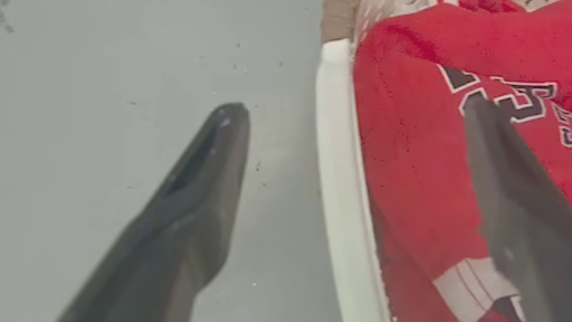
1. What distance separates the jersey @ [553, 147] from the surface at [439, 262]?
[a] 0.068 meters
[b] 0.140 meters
[a] 0.068 meters
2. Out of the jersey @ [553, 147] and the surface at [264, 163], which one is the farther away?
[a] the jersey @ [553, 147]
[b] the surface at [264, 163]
[b] the surface at [264, 163]
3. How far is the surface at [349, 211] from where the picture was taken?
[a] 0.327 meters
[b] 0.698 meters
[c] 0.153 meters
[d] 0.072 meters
[c] 0.153 meters
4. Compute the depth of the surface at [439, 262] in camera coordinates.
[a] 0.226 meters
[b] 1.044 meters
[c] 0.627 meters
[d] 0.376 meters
[a] 0.226 meters
